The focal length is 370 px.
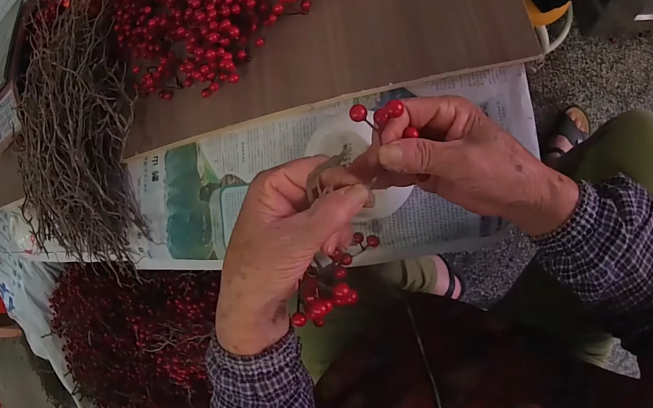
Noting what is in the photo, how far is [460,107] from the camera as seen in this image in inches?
8.92

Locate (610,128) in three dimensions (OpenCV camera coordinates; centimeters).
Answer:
(31.1, -7.7, 31.1)

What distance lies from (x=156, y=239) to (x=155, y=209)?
0.041 metres

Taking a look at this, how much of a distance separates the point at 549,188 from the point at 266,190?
0.192 metres

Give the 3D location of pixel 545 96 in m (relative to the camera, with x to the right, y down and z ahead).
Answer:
(0.513, -0.246, 0.733)

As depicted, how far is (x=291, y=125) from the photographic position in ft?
1.322

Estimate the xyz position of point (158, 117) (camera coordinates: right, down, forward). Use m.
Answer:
(-0.232, -0.111, 0.458)

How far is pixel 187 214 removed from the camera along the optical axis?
455mm

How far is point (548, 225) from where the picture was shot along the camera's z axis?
236mm

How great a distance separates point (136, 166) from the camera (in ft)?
1.600

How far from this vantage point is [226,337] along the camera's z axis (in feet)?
0.826

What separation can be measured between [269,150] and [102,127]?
267 millimetres

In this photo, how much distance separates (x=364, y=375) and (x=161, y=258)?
30.6 centimetres

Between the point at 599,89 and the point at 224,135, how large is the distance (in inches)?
32.92

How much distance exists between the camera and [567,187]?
0.730 ft

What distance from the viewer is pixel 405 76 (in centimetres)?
34.1

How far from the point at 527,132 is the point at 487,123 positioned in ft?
0.440

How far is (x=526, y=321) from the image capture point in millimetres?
361
